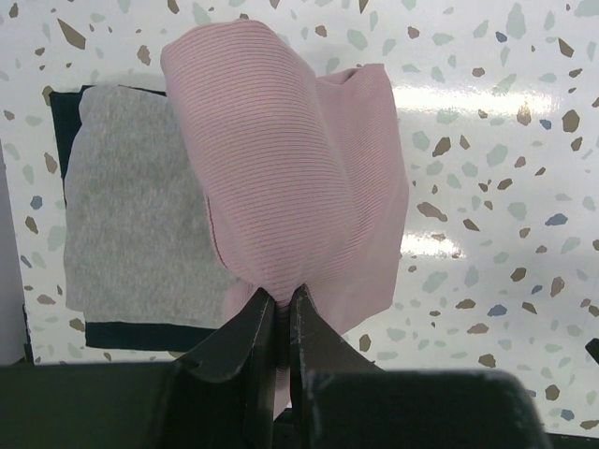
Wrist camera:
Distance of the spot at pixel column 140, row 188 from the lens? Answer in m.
The camera is 0.331 m from the spot at pixel column 140, row 188.
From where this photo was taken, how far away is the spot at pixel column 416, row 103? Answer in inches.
That's 12.7 in.
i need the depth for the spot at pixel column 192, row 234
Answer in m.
Maybe 0.334 m.
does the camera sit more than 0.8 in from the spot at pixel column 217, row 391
yep
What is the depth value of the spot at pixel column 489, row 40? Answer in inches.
About 12.1 in.
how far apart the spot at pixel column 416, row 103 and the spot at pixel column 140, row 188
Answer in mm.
approx 261 mm
